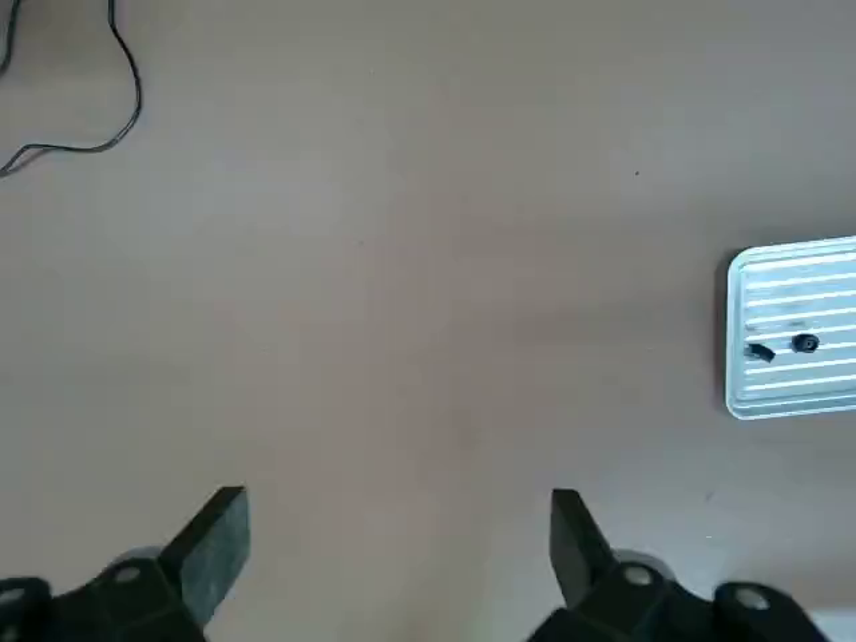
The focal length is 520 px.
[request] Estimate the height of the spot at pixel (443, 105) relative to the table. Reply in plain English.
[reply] Measured up from the table, the spot at pixel (443, 105) is at 0.0 cm.
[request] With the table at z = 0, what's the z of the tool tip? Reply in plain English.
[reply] The tool tip's height over the table is 43.0 cm.
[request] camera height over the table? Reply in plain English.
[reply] The lens's height over the table is 57.1 cm.
